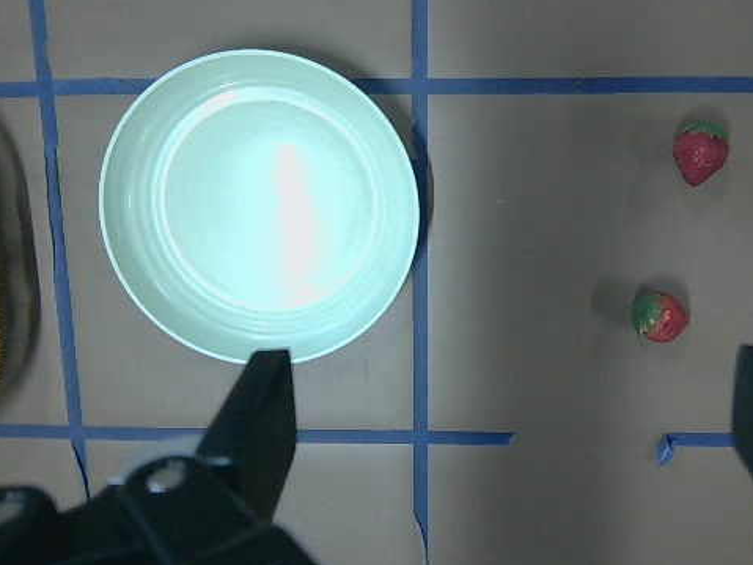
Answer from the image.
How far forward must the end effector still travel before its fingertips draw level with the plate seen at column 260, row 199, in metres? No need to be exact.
0.31 metres
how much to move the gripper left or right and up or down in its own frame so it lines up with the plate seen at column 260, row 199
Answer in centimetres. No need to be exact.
left 15 centimetres / down 3 centimetres
